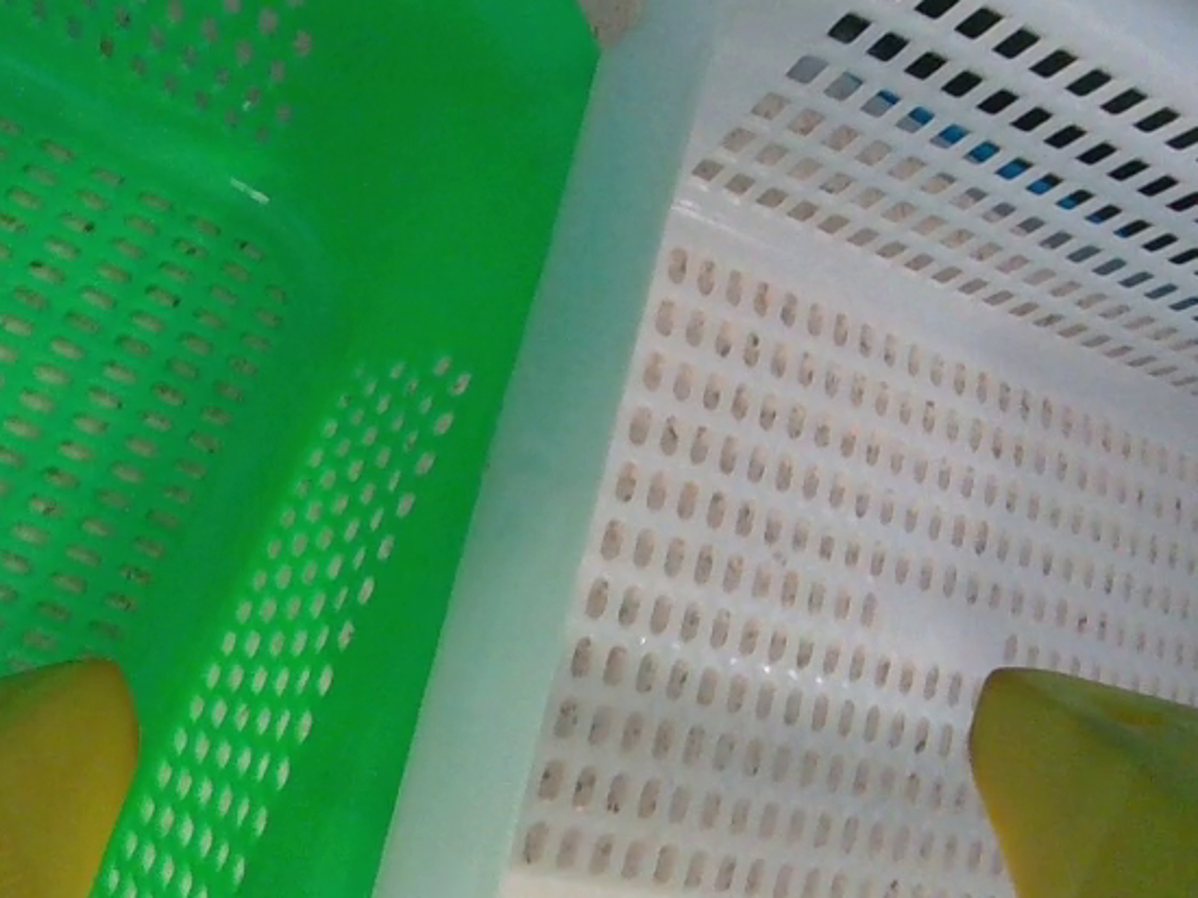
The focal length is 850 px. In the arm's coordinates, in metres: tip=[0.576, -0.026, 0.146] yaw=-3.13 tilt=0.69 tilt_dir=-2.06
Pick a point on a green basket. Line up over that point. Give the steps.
Green basket: pixel (103, 314)
Spot straight below the gripper: (489, 672)
Error right in the image ~ -0.062 m
Error up in the image ~ 0.065 m
Image right, in the arm's axes = (cos(yaw), sin(yaw)) = (cos(-3.13), sin(-3.13)) = (-1.000, -0.012)
Image up, in the arm's axes = (-sin(yaw), cos(yaw)) = (0.012, -1.000)
Move = error right * image right + error up * image up = -0.062 * (-1.000, -0.012) + 0.065 * (0.012, -1.000) = (0.063, -0.064) m
Goal = tip + move = (0.576, -0.026) + (0.063, -0.064) = (0.639, -0.090) m
Distance to move = sqrt(0.063**2 + (-0.064)**2) = 0.090 m
Already lined up (within 0.02 m)? 0.090 >= 0.02, so no
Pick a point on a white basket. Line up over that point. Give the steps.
White basket: pixel (887, 445)
Spot straight below the gripper: (489, 672)
Error right in the image ~ 0.154 m
Error up in the image ~ 0.039 m
Image right, in the arm's axes = (cos(yaw), sin(yaw)) = (cos(-3.13), sin(-3.13)) = (-1.000, -0.012)
Image up, in the arm's axes = (-sin(yaw), cos(yaw)) = (0.012, -1.000)
Move = error right * image right + error up * image up = 0.154 * (-1.000, -0.012) + 0.039 * (0.012, -1.000) = (-0.154, -0.041) m
Goal = tip + move = (0.576, -0.026) + (-0.154, -0.041) = (0.422, -0.067) m
Distance to move = sqrt((-0.154)**2 + (-0.041)**2) = 0.159 m
Already lined up (within 0.02 m)? 0.159 >= 0.02, so no
